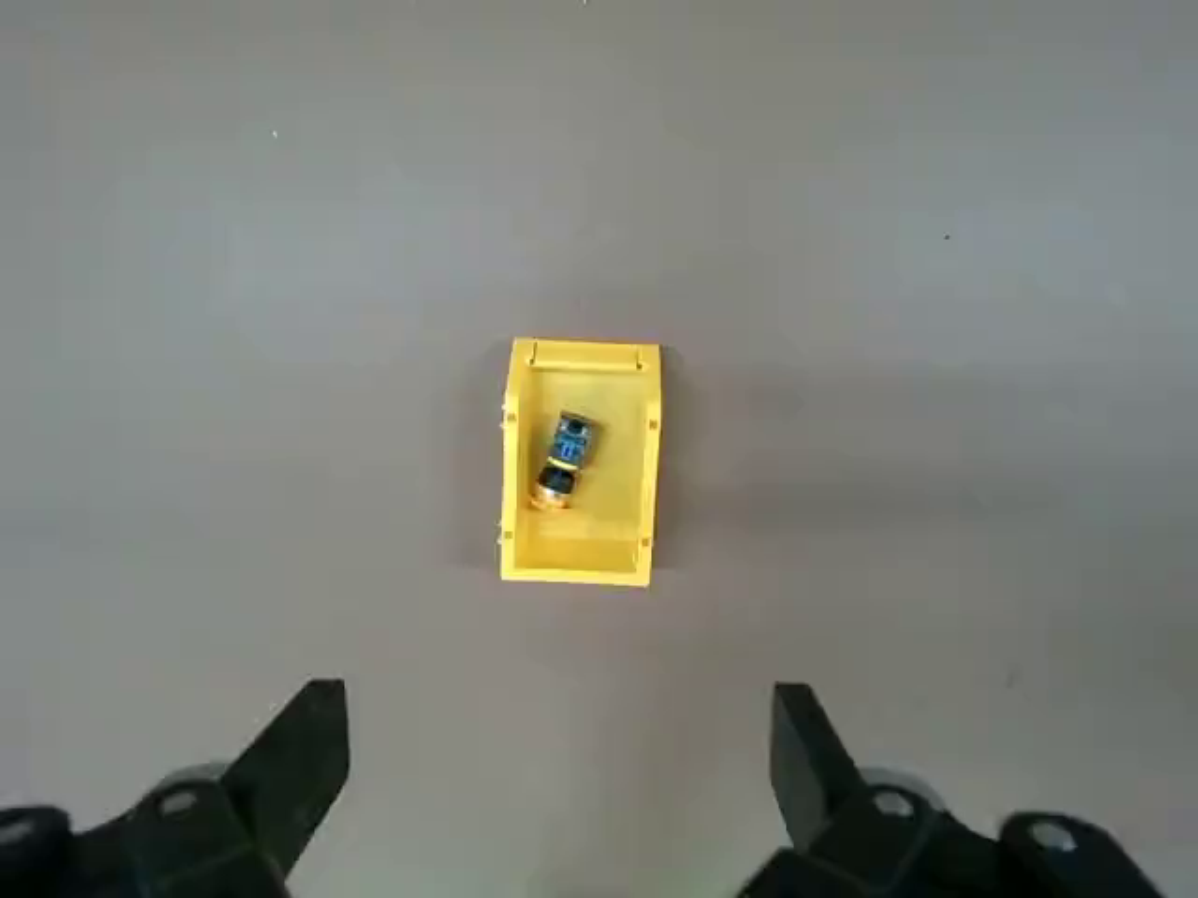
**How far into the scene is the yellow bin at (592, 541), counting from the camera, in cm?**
60.8 centimetres.

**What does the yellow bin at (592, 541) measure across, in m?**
0.113 metres.

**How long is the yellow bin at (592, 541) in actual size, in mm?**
183 millimetres.

